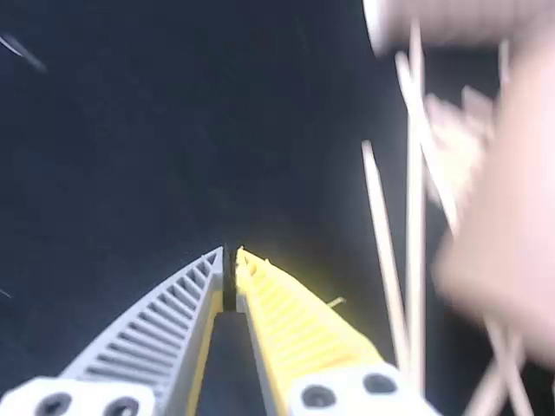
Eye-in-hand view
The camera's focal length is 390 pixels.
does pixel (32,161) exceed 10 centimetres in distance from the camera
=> Yes.
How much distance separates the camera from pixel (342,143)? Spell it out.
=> Twenty-one centimetres.
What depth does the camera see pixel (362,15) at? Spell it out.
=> Twenty-four centimetres.
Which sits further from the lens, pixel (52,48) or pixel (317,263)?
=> Pixel (52,48).
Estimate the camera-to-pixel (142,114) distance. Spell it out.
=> Twenty-two centimetres.
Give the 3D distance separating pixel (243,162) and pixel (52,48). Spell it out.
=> Fourteen centimetres.
